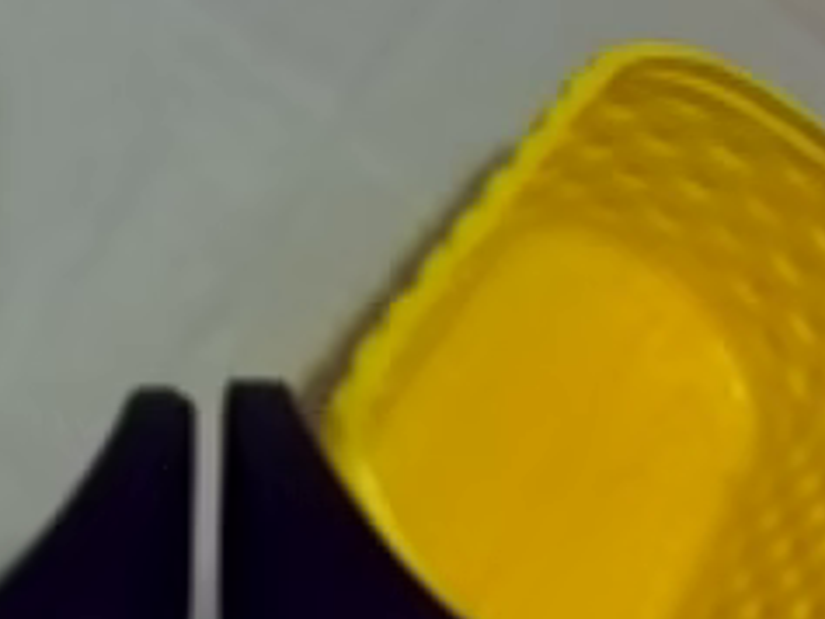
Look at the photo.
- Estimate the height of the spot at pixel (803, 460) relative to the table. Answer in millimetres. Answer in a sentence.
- The spot at pixel (803, 460) is 31 millimeters above the table.
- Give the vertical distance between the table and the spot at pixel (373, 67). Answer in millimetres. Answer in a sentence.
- Relative to the table, the height of the spot at pixel (373, 67) is 0 millimeters.
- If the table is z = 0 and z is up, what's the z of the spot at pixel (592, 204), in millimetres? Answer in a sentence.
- The spot at pixel (592, 204) is 24 millimeters above the table.
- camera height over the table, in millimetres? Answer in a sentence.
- The camera is 411 millimeters above the table.
